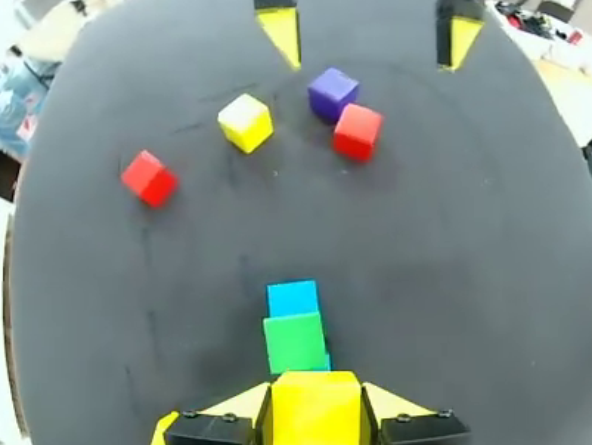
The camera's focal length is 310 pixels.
(1) What's the length of the vector from the yellow cube seen at (316, 417) to the surface at (210, 286)?
Solution: 15.6 cm
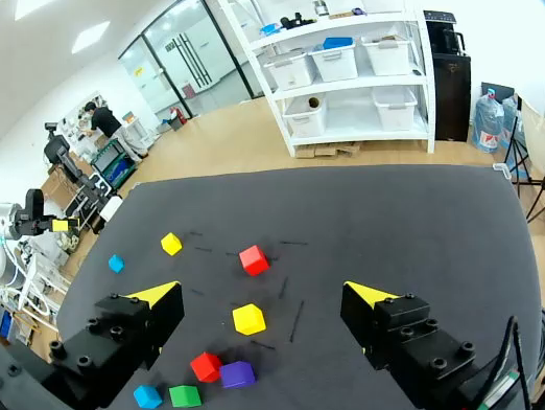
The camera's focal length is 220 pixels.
(2) What's the length of the vector from the surface at (87, 247) to the yellow cube seen at (250, 319)?
Solution: 357.3 cm
